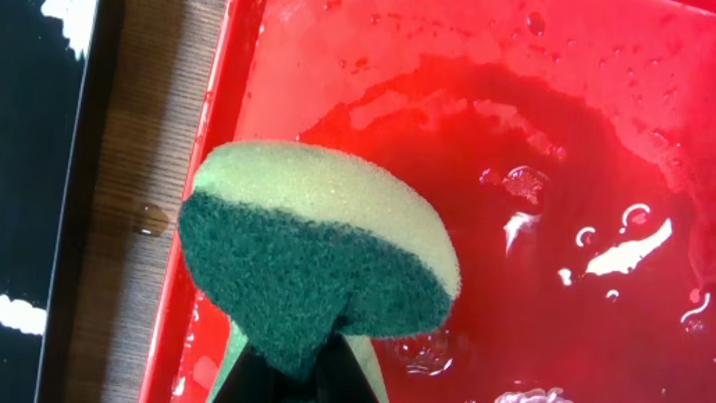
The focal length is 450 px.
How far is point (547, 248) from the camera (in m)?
0.207
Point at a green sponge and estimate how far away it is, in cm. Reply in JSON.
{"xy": [321, 257], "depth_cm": 7.1}
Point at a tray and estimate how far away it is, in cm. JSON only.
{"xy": [516, 66], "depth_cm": 19.3}
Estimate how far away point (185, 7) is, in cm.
18.8
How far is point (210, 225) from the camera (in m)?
0.072
